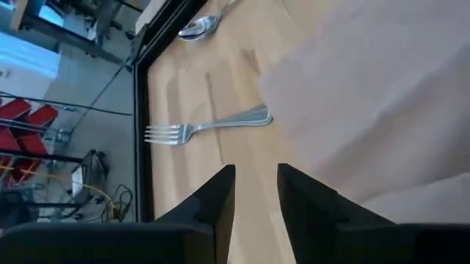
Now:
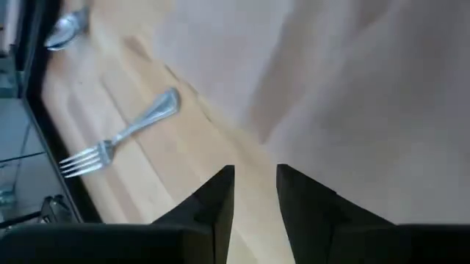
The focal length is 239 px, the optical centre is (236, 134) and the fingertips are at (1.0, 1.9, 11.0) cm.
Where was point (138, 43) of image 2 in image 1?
[254, 57]
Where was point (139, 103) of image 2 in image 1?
[234, 106]
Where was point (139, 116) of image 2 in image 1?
[229, 116]
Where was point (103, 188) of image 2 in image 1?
[167, 162]
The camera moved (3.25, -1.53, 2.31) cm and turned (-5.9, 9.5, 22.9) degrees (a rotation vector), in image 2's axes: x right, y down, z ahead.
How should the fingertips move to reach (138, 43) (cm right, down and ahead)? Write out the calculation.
Same point in image 1: (254, 57)
Lens distortion: small
Corrected for the turn = (254, 57) rotated by (5.9, -9.5, -22.9) degrees = (177, 35)
Parallax in x = 177 - 138 = 39 px
Pixels from centre = 177 - 236 = -59 px
Depth = (focal length * move right - pixels from centre * move ahead) / parallax = (239 * 3.25 - (-59) * 2.31) / 39 = (776.75 - (-136.29)) / 39 = 913.04 / 39 = 23.4 cm
Right of the camera = (x - centre x) * depth / focal length = (138 - 236) * 23.4 / 239 = -9.6 cm
Down from the camera = (y - centre y) * depth / focal length = (43 - 134) * 23.4 / 239 = -8.9 cm
Offset = (right, down, depth) - fingertips = (-9.6, -8.9, 23.4) - (1.0, 1.9, 11.0) = (-10.6, -10.8, 12.4) cm
Between the fingers? no
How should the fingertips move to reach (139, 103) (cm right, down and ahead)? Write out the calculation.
Same point in image 1: (234, 106)
Lens distortion: small
Corrected for the turn = (234, 106) rotated by (5.9, -9.5, -22.9) degrees = (178, 92)
Parallax in x = 178 - 139 = 39 px
Pixels from centre = 178 - 236 = -58 px
Depth = (focal length * move right - pixels from centre * move ahead) / parallax = (239 * 3.25 - (-58) * 2.31) / 39 = (776.75 - (-133.98)) / 39 = 910.73 / 39 = 23.4 cm
Right of the camera = (x - centre x) * depth / focal length = (139 - 236) * 23.4 / 239 = -9.5 cm
Down from the camera = (y - centre y) * depth / focal length = (103 - 134) * 23.4 / 239 = -3.0 cm
Offset = (right, down, depth) - fingertips = (-9.5, -3.0, 23.4) - (1.0, 1.9, 11.0) = (-10.5, -4.9, 12.4) cm
Between the fingers? no
